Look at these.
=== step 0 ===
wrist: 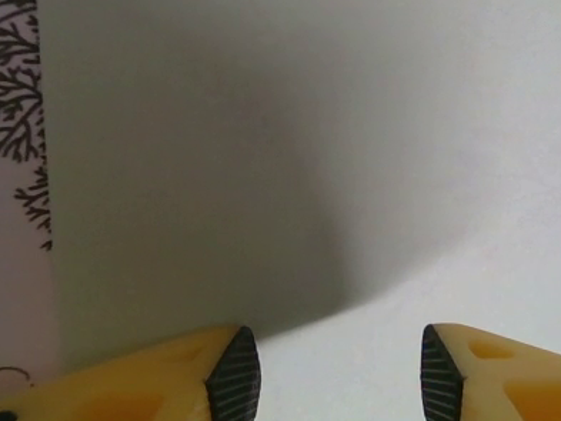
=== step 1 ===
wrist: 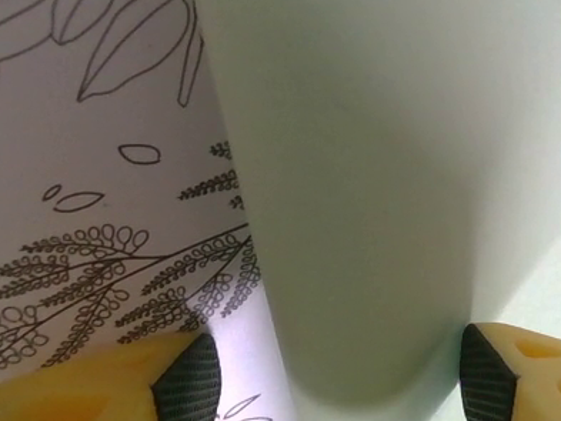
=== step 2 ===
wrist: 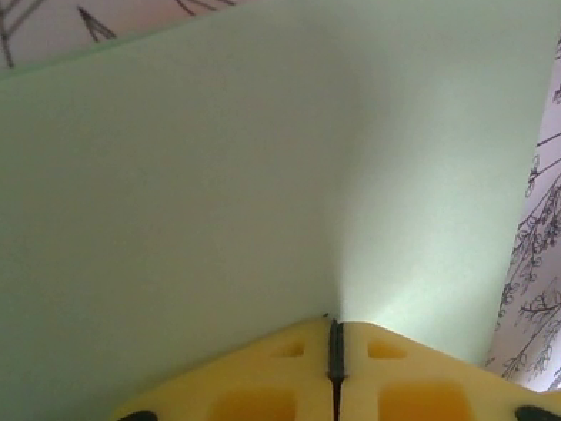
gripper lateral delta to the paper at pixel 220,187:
left 0.014 meters
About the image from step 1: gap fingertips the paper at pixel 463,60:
0.052 meters
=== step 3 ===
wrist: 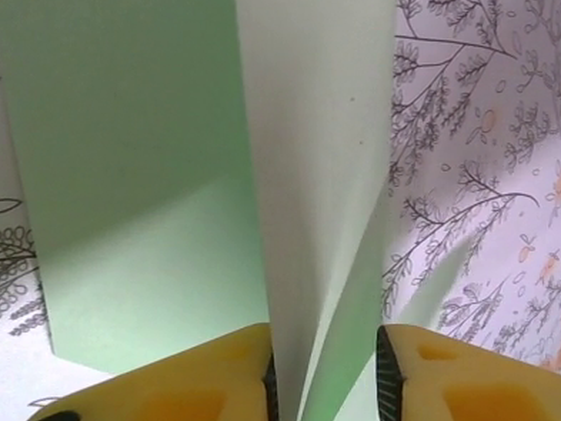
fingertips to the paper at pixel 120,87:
left 0.039 meters, up 0.037 meters, forward 0.026 meters
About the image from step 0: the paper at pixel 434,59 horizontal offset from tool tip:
right 0.017 meters
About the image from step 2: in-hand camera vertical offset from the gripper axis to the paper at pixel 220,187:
up 0.038 meters
